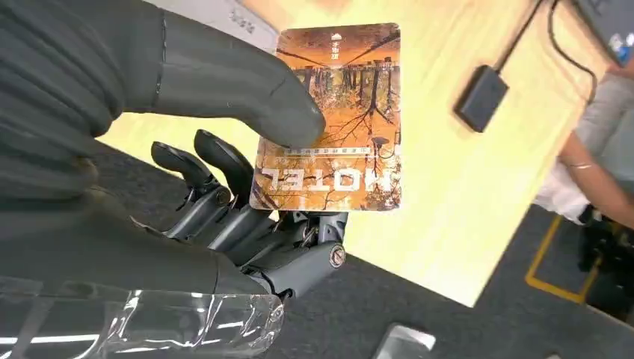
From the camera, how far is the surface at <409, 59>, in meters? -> 0.377 m
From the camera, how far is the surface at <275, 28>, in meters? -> 0.316 m
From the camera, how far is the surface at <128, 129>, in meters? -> 0.273 m
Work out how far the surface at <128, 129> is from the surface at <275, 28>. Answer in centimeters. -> 16.6 cm
